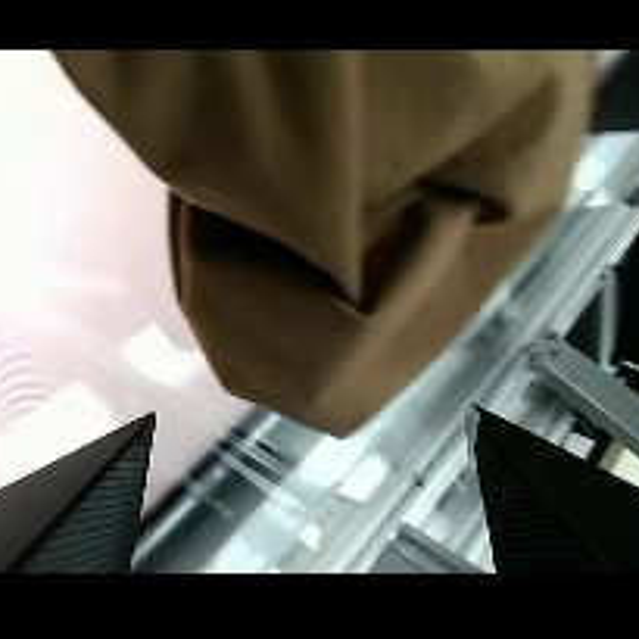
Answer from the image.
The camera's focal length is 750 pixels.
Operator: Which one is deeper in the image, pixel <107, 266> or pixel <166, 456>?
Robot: Pixel <166, 456> is further.
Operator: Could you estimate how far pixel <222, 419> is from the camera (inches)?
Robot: That's 13.4 inches.
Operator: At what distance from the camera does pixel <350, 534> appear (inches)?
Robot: Its depth is about 17.3 inches.
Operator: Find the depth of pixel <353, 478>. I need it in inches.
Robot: Looks like 16.7 inches.
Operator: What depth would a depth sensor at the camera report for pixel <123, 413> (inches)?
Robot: Depth: 11.3 inches.
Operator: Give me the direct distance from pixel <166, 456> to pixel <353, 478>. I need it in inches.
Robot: Roughly 5.4 inches.
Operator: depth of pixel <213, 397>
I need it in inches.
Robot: Roughly 12.9 inches from the viewpoint.
